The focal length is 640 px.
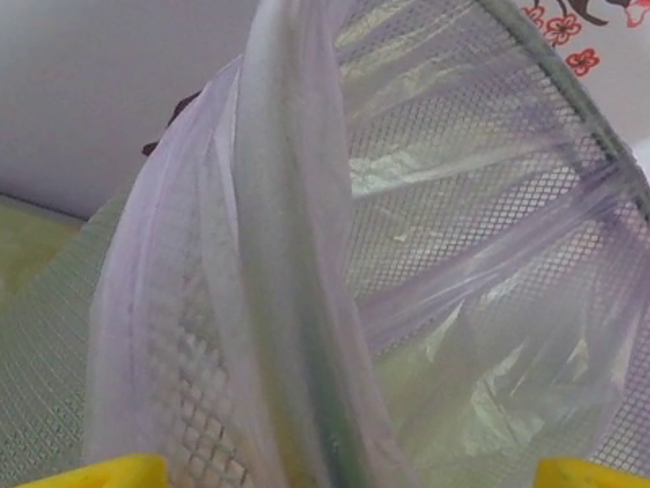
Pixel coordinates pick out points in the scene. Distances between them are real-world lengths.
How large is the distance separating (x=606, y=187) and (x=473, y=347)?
0.090m

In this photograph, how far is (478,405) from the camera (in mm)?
287

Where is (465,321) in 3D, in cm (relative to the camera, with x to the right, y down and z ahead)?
(6.2, 3.4, 28.3)

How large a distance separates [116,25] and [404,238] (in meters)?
0.164

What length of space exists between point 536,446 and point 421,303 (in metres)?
0.080

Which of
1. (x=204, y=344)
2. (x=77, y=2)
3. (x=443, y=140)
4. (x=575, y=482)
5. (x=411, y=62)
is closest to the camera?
(x=575, y=482)

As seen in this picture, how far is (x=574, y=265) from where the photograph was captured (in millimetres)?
274

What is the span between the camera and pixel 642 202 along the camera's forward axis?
0.265m

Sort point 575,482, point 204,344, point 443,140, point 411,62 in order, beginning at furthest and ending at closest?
1. point 443,140
2. point 411,62
3. point 204,344
4. point 575,482

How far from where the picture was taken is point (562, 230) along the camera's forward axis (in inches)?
10.74

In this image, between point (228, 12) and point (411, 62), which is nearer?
point (411, 62)

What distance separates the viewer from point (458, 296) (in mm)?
280

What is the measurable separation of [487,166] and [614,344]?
0.094m

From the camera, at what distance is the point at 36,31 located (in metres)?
0.291

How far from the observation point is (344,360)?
0.085m

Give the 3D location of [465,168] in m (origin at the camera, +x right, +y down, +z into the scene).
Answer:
(0.058, -0.031, 0.262)

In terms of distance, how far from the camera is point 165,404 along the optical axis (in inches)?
4.07

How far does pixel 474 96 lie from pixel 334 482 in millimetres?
197

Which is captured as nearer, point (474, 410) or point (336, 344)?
point (336, 344)

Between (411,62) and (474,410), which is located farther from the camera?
(474,410)

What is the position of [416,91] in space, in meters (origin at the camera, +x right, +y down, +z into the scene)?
(0.034, -0.057, 0.238)

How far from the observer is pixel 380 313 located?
0.915 ft

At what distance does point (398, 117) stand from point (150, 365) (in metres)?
0.161
